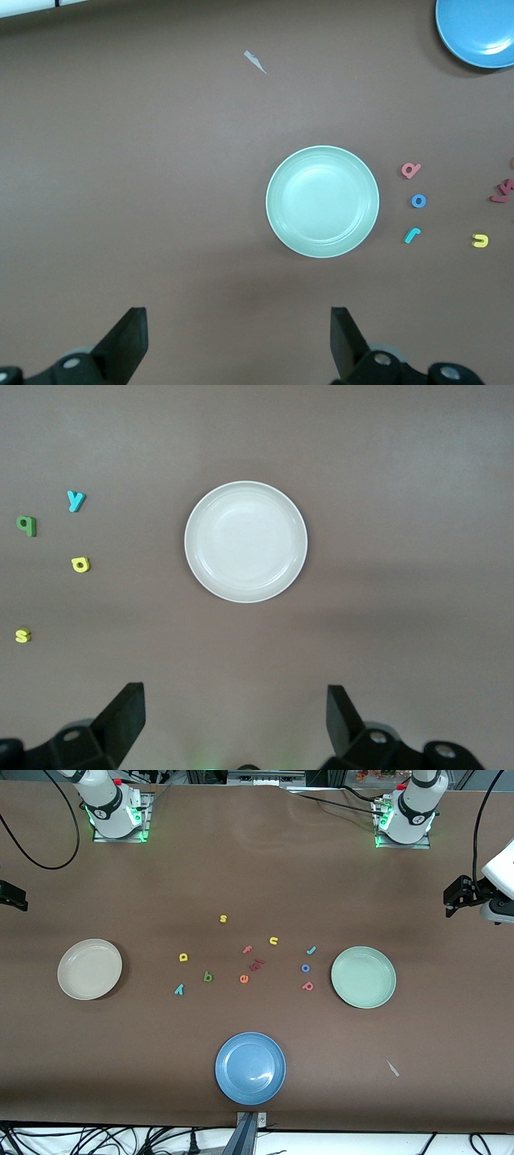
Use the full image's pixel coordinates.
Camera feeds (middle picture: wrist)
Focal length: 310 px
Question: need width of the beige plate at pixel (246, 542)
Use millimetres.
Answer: 200 millimetres.

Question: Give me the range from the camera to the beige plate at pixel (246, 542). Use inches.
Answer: 20.5 inches.

